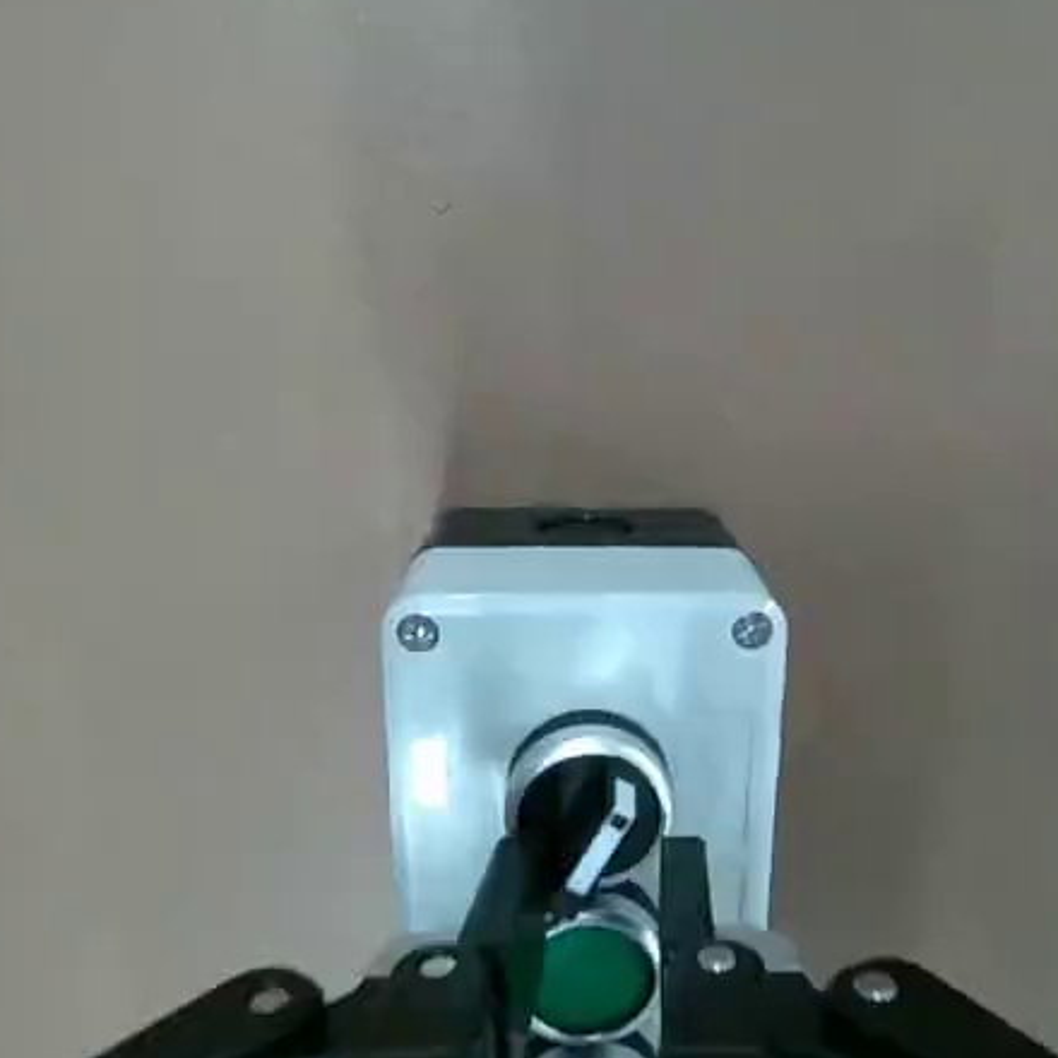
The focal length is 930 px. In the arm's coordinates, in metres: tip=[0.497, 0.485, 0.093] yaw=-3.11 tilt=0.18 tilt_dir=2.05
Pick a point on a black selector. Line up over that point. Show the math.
Black selector: pixel (592, 813)
Where the gripper would land: (610, 869)
Error right in the image ≈ -0.003 m
Error up in the image ≈ 0.012 m
Image right, in the arm's axes = (cos(yaw), sin(yaw)) = (cos(-3.11), sin(-3.11)) = (-1.000, -0.032)
Image up, in the arm's axes = (-sin(yaw), cos(yaw)) = (0.032, -1.000)
Move = error right × image right + error up × image up = -0.003 × (-1.000, -0.032) + 0.012 × (0.032, -1.000) = (0.003, -0.012) m
New position = tip + move = (0.497, 0.485) + (0.003, -0.012) = (0.500, 0.473) m
Length of the move = √(0.003² + (-0.012)²) = 0.012 m
Lined up to begin with (within 0.02 m)? 0.012 < 0.02, so yes
